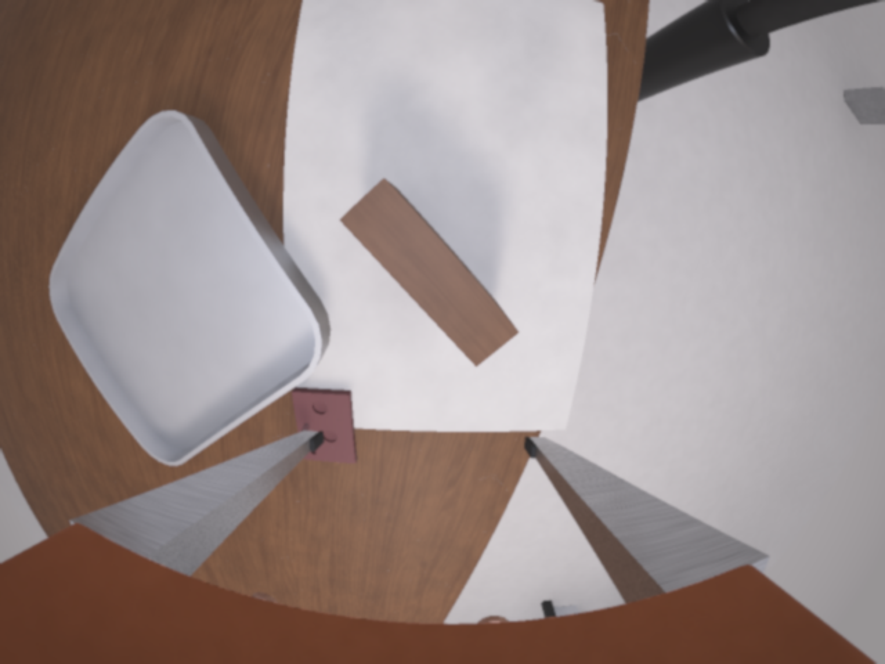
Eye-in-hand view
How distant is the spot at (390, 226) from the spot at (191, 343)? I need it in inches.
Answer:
10.2 inches
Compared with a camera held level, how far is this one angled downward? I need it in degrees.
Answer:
71°
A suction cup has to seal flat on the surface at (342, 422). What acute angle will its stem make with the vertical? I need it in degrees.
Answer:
0°
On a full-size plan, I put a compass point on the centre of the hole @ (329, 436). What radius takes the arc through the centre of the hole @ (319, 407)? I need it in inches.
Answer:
1.3 inches
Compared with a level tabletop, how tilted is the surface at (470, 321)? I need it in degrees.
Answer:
0°
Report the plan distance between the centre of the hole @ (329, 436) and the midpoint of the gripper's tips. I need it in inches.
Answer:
5.6 inches
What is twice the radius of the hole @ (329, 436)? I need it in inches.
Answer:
0.6 inches
